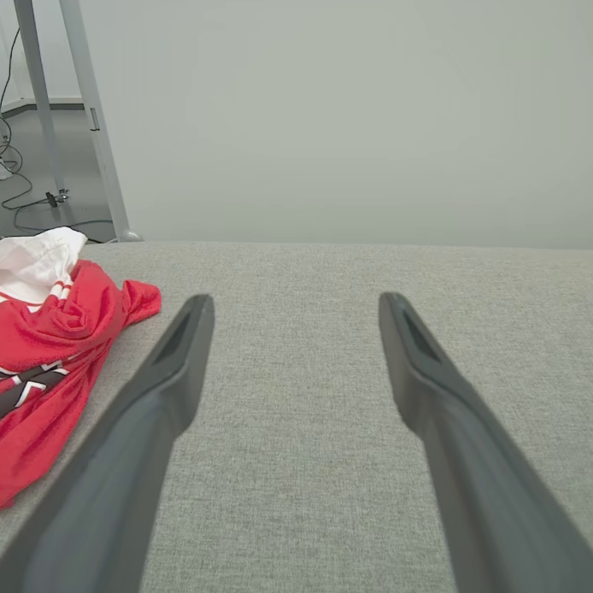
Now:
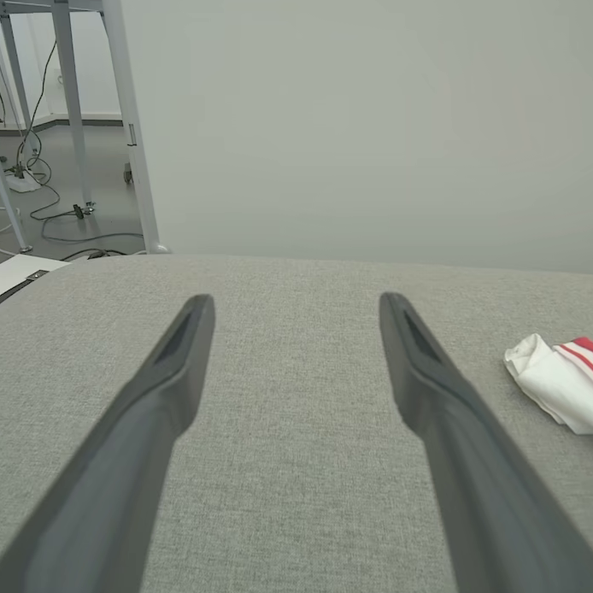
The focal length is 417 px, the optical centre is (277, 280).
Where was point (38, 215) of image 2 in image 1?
[10, 205]
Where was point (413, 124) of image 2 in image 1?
[381, 101]
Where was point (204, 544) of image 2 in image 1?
[154, 535]
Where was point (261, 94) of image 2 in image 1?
[224, 74]
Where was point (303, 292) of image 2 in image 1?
[266, 277]
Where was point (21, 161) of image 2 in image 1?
out of view
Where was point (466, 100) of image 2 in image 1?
[432, 76]
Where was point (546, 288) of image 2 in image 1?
[509, 265]
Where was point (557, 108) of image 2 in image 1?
[523, 83]
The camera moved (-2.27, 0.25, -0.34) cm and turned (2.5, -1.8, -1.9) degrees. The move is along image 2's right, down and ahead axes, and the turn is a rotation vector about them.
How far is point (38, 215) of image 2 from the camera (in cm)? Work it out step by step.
Match in image 1: (10, 205)
Lens distortion: small
With the camera's turn undone = (10, 205) rotated by (-2.5, 1.8, 1.9) degrees = (32, 217)
Parallax in x = 32 - 38 = -6 px, too small to triangulate
Estimated depth ~ 152.5 cm
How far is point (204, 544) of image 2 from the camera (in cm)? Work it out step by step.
Match in image 1: (154, 535)
Lens distortion: small
With the camera's turn undone = (154, 535) rotated by (-2.5, 1.8, 1.9) degrees = (156, 554)
Parallax in x = 156 - 204 = -48 px
Pixels from centre = 156 - 277 = -121 px
Depth = (focal length * move right - pixels from centre * move ahead) / parallax = (417 * (-2.27) - (-121) * (-0.34)) / (-48) = (-946.59 - 41.14) / (-48) = -987.73 / (-48) = 20.6 cm
